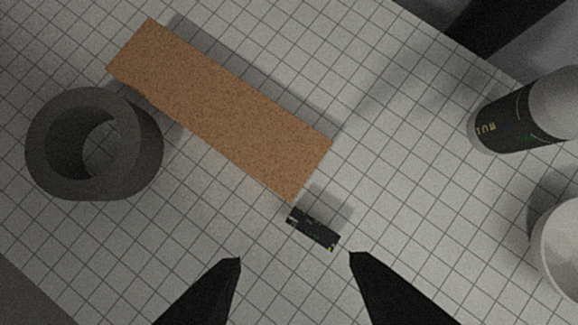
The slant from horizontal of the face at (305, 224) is 0°.
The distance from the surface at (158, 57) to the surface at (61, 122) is 12 cm.
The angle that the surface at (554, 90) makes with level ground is 59°.
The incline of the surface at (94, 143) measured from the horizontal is 0°.
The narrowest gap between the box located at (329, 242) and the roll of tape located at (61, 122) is 16 cm.
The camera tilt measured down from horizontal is 82°.
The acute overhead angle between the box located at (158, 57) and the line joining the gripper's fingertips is 38°.
